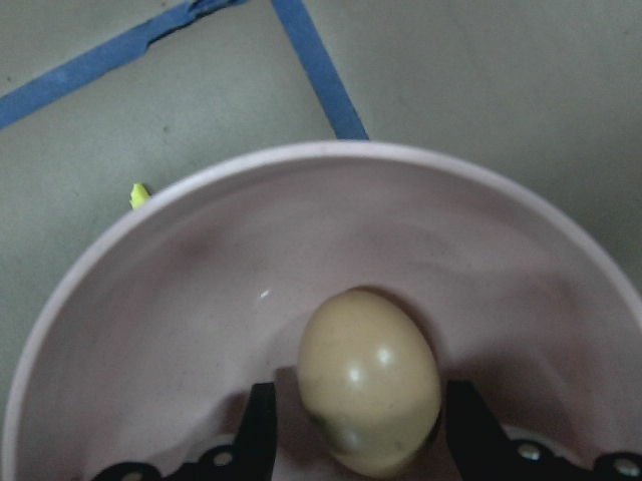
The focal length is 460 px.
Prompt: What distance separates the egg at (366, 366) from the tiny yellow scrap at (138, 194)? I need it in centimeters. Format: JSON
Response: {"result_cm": 9.8}

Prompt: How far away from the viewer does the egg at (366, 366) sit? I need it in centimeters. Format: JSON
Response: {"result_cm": 14.0}

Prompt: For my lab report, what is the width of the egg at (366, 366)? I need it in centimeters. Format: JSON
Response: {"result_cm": 4.3}

